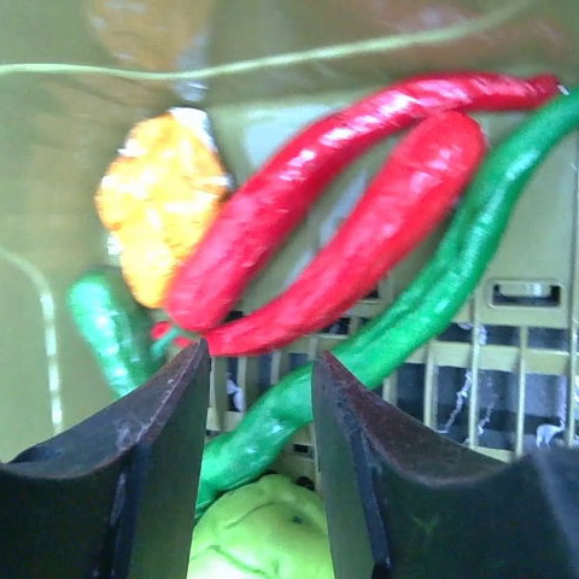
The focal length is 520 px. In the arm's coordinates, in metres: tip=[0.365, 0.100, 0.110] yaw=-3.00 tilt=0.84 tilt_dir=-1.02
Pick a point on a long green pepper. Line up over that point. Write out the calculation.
Long green pepper: pixel (372, 352)
Where the gripper would land: (316, 329)
Error right in the image ~ 0.022 m
Error up in the image ~ -0.005 m
Image right, in the arm's axes = (cos(yaw), sin(yaw)) = (cos(-3.00), sin(-3.00)) = (-0.990, -0.141)
Image up, in the arm's axes = (-sin(yaw), cos(yaw)) = (0.141, -0.990)
Move = error right * image right + error up * image up = 0.022 * (-0.990, -0.141) + (-0.005) * (0.141, -0.990) = (-0.022, 0.002) m
Goal = tip + move = (0.365, 0.100) + (-0.022, 0.002) = (0.343, 0.102) m
Distance to move = sqrt((-0.022)**2 + 0.002**2) = 0.022 m
Lined up to begin with (within 0.02 m)? 0.022 >= 0.02, so no
